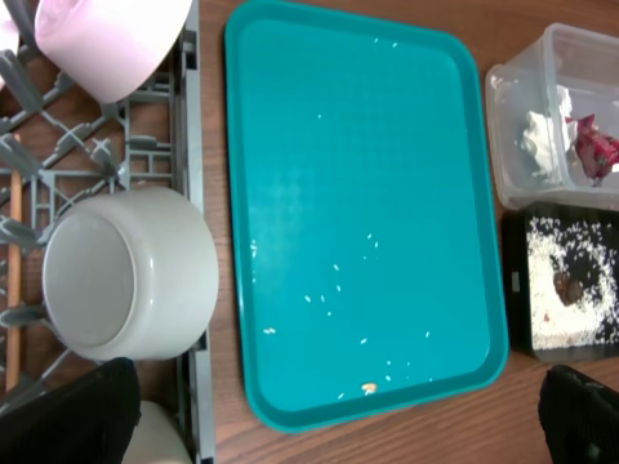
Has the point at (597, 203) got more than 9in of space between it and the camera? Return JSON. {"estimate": true}
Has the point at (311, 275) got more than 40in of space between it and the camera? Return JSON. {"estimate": false}
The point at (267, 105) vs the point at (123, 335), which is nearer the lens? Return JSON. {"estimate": "point at (123, 335)"}
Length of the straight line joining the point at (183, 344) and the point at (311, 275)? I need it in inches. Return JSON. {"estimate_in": 6.4}
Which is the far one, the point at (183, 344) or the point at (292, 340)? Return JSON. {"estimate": "point at (292, 340)"}
